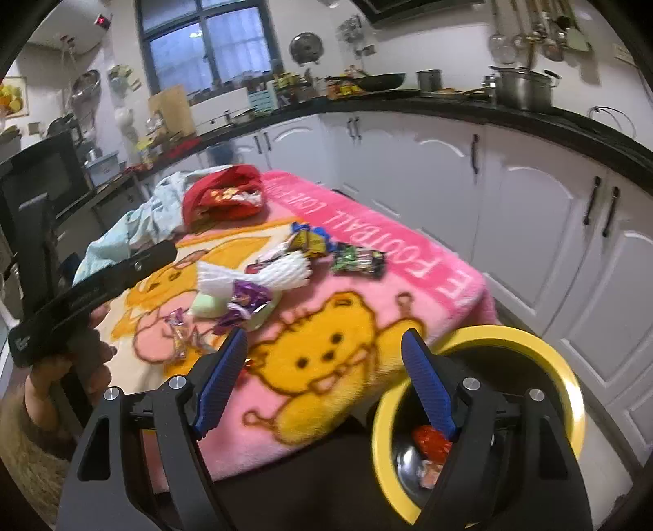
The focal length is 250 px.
in the picture how much farther away the spot at pixel 430,206 is than the spot at pixel 420,323
Measure in centimeters. -> 67.7 centimeters
in the picture how much farther away the spot at pixel 307,156 is than the spot at pixel 479,297
Measure in centimeters. -> 128.0 centimeters
in the picture how much farther away the spot at pixel 500,204 is than the spot at pixel 300,306
Measure in centimeters. -> 28.7 centimeters
Report the depth value at the spot at pixel 407,149. Measure in centimeters. -> 90.1 centimeters
What's the distance between the spot at pixel 407,149 and the spot at pixel 307,156 (centimeters)? -> 84.7 centimeters
